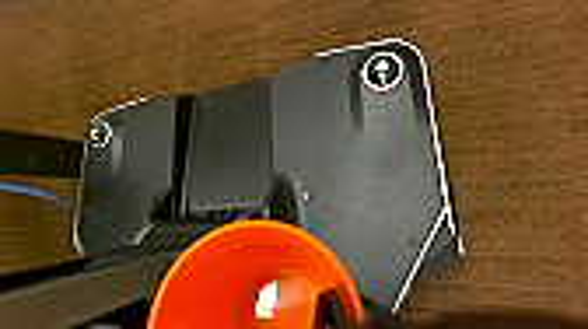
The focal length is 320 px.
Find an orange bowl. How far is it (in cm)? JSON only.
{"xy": [250, 274], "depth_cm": 16.9}
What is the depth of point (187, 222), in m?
0.455
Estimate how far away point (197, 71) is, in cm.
68.1
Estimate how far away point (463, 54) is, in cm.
47.3
